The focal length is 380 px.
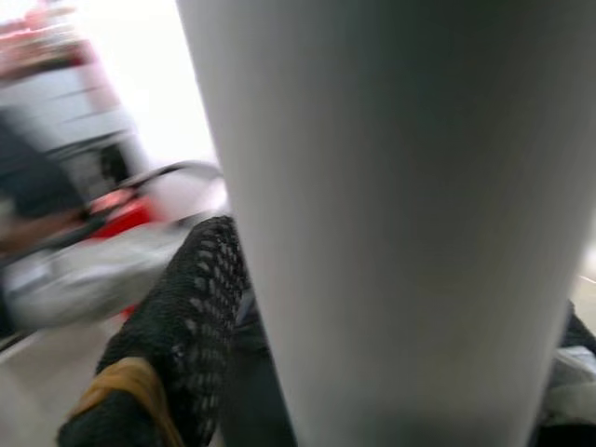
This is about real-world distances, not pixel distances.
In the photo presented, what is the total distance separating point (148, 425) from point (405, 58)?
2.64 inches

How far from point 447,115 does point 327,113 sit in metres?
0.014

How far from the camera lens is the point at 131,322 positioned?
0.213ft

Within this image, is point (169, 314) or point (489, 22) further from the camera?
point (169, 314)

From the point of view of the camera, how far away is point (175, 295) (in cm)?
6.4

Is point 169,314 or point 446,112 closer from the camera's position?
point 446,112

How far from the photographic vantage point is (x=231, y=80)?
4.9 centimetres

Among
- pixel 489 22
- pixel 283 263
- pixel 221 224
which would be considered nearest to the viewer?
pixel 489 22

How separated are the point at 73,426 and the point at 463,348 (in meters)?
0.063

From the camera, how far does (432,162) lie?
44 mm

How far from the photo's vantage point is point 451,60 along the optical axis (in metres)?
0.039

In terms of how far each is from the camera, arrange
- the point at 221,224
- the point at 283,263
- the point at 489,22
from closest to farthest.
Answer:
the point at 489,22, the point at 283,263, the point at 221,224

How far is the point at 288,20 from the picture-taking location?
41 millimetres

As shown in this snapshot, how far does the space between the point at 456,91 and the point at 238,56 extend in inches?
1.05

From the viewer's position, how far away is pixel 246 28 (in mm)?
44

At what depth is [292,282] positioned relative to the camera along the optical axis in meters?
0.059

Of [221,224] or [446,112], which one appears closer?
[446,112]

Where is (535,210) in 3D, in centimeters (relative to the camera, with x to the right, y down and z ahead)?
(3.1, -0.2, 4.8)

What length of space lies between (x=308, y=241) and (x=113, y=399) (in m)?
0.043

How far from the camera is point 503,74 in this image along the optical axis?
3.9cm

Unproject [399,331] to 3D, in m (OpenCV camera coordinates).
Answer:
(0.015, 0.016, 0.056)

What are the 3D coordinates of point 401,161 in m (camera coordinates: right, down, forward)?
(0.012, -0.008, 0.045)
